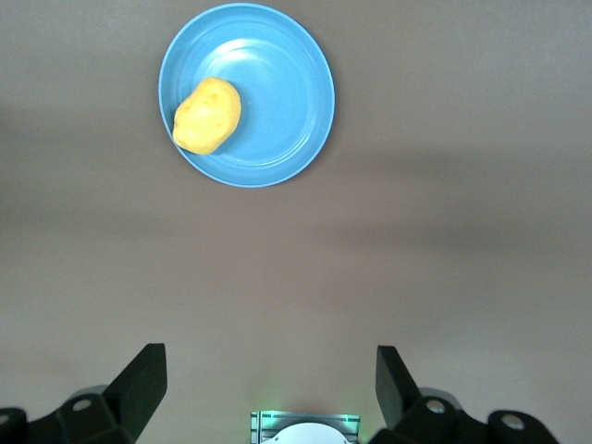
Input: Give an estimate of the distance between the potato located at (206, 115) and the plate located at (287, 92). Answer in a sentence.
Output: I'd say 0.099m.
Input: Give an estimate of the distance between pixel (43, 41) and pixel (70, 108). Answer in a sentence.
Output: I'd say 0.074m.
Input: Give an estimate of the distance between pixel (239, 234) and pixel (435, 24). Answer in a sentence.
Output: I'd say 0.346m.
